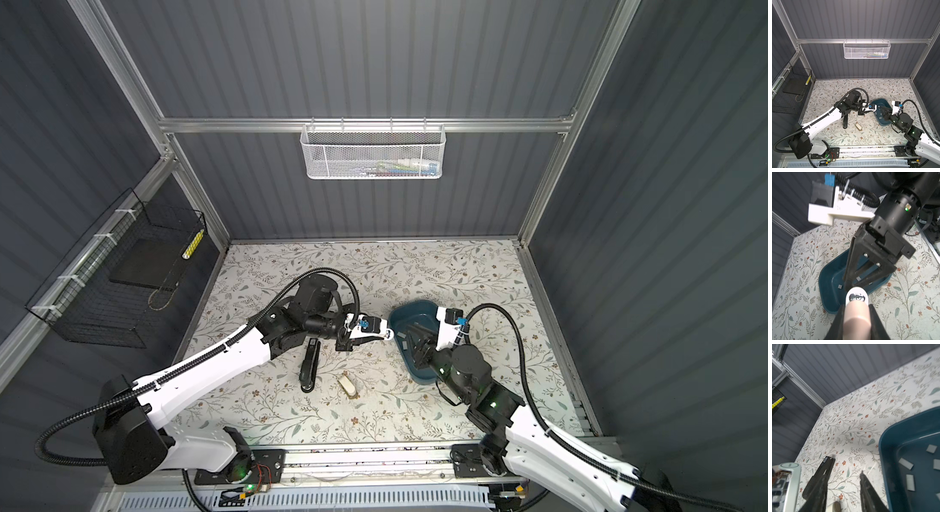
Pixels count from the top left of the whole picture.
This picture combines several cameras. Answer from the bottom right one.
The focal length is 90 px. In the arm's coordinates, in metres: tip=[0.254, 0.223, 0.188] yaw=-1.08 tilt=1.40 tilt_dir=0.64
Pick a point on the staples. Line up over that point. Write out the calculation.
Staples: at (910, 482)
Spot straight below the gripper: (886, 504)
Error right in the image ≈ 0.041 m
Error up in the image ≈ 0.037 m
Image right, in the arm's axes = (cos(yaw), sin(yaw)) = (cos(-1.08), sin(-1.08)) = (0.471, -0.882)
Image up, in the arm's axes = (-sin(yaw), cos(yaw)) = (0.882, 0.471)
Move = error right × image right + error up × image up = 0.041 × (0.471, -0.882) + 0.037 × (0.882, 0.471) = (0.052, -0.019) m
New position = tip + move = (0.254, 0.223) + (0.052, -0.019) = (0.306, 0.204) m
Length of the move = √(0.052² + (-0.019)²) = 0.055 m
Already lined up (within 0.02 m)? 0.055 ≥ 0.02, so no
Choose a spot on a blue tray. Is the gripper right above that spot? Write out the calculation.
Blue tray: at (886, 437)
Spot straight below the gripper: (886, 504)
Error right in the image ≈ 0.041 m
Error up in the image ≈ 0.115 m
Image right, in the arm's axes = (cos(yaw), sin(yaw)) = (cos(-1.08), sin(-1.08)) = (0.471, -0.882)
Image up, in the arm's axes = (-sin(yaw), cos(yaw)) = (0.882, 0.471)
Move = error right × image right + error up × image up = 0.041 × (0.471, -0.882) + 0.115 × (0.882, 0.471) = (0.121, 0.018) m
New position = tip + move = (0.254, 0.223) + (0.121, 0.018) = (0.375, 0.241) m
Length of the move = √(0.121² + 0.018²) = 0.122 m
Lined up (within 0.02 m)? 0.122 ≥ 0.02, so no
